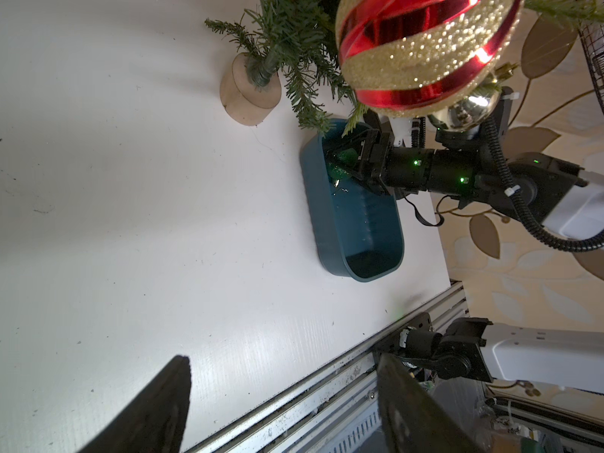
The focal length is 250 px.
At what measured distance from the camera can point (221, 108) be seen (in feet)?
1.17

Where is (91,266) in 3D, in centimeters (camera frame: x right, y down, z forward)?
(-21.2, 3.8, 23.8)

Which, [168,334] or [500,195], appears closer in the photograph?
[168,334]

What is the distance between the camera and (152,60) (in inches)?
12.00

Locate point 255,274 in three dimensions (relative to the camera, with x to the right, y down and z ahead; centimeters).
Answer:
(-6.6, 6.3, 34.7)

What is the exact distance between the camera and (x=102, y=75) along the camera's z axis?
269mm

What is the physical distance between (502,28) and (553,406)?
0.84 m

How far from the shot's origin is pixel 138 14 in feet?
0.99

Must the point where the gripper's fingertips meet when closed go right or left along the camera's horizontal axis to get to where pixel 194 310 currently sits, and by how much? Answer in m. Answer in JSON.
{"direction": "left", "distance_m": 0.122}

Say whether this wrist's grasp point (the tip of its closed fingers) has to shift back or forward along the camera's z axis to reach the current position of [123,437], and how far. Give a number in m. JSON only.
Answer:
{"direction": "back", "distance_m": 0.039}

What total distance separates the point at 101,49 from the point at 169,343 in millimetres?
322

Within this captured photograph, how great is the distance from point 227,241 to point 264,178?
0.11 m

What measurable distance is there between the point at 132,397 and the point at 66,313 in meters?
0.10

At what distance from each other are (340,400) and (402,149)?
0.37 metres

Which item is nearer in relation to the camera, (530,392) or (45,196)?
(45,196)

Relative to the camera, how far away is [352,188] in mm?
498

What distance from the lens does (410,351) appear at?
48.3 centimetres

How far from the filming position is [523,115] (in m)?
0.60

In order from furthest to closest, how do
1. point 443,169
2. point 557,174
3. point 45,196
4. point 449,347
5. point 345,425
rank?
point 449,347 → point 345,425 → point 443,169 → point 557,174 → point 45,196

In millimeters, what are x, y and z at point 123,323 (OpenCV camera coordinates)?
(-185, 94, 247)

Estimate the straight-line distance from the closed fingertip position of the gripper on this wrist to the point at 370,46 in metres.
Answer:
0.13

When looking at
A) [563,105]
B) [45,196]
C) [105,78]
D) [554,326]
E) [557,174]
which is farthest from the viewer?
[554,326]

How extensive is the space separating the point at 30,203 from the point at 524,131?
861 millimetres

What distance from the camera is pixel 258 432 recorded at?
311 mm

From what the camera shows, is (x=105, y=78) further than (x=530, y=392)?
No

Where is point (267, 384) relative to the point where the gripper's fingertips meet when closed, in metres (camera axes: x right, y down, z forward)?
(-0.041, 0.146, 0.237)

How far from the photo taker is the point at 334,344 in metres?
0.41
